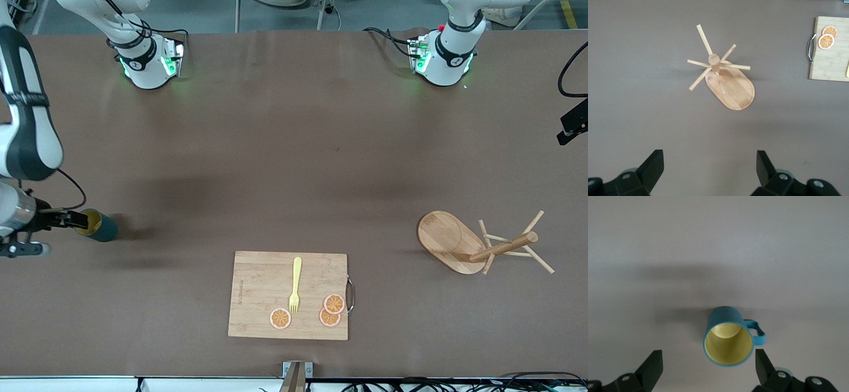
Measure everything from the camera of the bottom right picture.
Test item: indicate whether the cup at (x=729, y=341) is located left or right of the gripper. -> Right.
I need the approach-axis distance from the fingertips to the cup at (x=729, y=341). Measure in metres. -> 0.166 metres.
